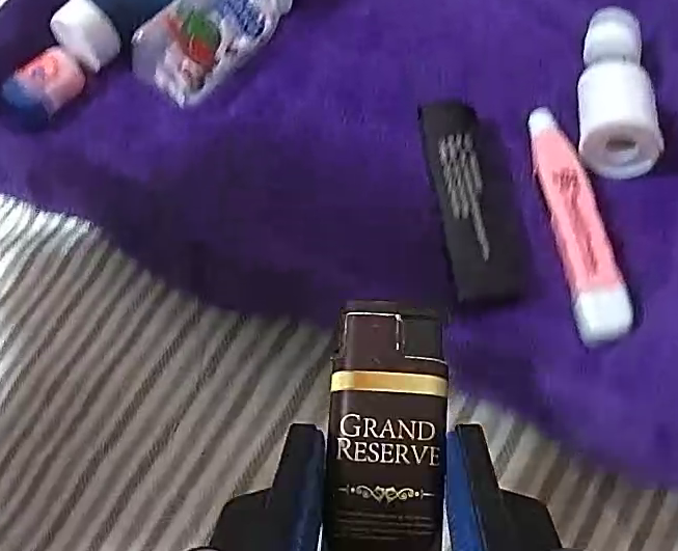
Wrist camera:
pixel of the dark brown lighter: (385, 480)
